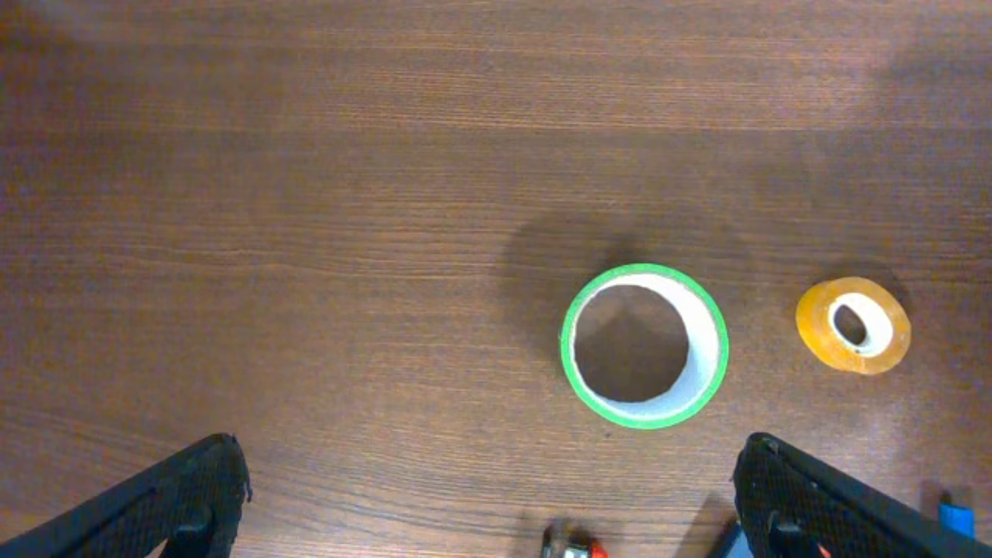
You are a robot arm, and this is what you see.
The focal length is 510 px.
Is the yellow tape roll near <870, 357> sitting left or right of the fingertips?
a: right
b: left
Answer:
a
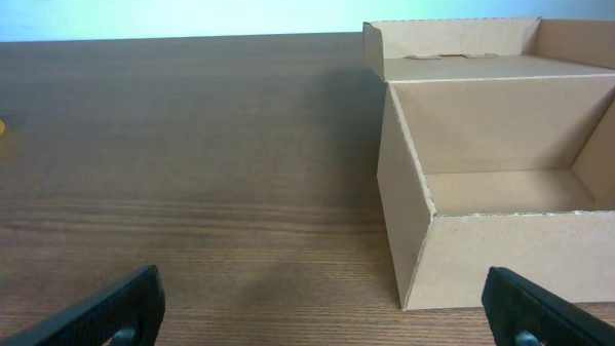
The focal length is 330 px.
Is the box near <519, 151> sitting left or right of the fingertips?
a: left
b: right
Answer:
b
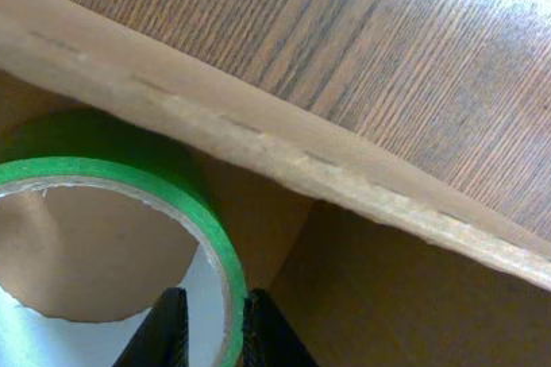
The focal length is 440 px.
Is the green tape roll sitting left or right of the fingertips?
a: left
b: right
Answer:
a
